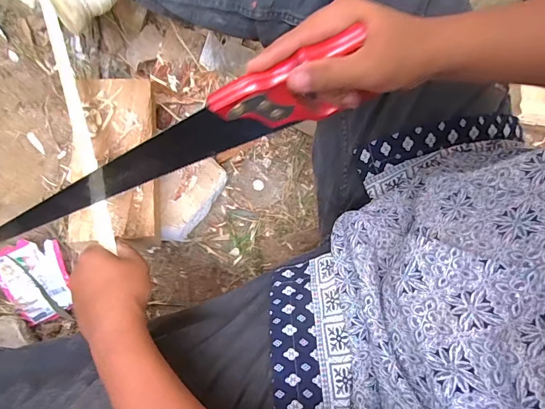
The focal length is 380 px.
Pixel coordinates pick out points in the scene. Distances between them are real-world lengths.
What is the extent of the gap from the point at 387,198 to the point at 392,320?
14.0 centimetres

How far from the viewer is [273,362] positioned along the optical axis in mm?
363

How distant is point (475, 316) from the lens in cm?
26.6

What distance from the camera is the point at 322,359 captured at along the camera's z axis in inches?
14.13

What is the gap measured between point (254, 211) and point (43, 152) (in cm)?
39.3

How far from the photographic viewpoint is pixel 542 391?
0.647ft

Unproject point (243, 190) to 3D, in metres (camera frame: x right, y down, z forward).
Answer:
(-0.055, -0.024, 0.710)

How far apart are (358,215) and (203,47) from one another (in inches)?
21.78

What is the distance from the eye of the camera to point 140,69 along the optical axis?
2.501ft

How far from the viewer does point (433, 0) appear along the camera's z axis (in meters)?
0.438

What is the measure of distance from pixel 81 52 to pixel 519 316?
0.835 meters

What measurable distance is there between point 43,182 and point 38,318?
0.763 feet

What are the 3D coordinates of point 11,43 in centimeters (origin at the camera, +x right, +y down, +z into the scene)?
(-49.4, -30.2, 71.7)

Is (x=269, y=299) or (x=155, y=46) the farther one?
(x=155, y=46)

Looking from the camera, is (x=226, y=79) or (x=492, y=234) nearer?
(x=492, y=234)

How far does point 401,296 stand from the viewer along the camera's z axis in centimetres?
29.8

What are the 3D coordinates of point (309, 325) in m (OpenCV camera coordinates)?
(0.037, 0.123, 0.380)

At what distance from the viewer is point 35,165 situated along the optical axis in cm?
65.5

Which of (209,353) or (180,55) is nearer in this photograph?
(209,353)

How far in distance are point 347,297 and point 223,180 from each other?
33.8 centimetres

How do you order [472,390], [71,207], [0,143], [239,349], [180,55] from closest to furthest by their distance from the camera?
[472,390] → [239,349] → [71,207] → [0,143] → [180,55]

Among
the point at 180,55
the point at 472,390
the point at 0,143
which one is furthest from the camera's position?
the point at 180,55

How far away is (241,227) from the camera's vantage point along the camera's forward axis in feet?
2.247
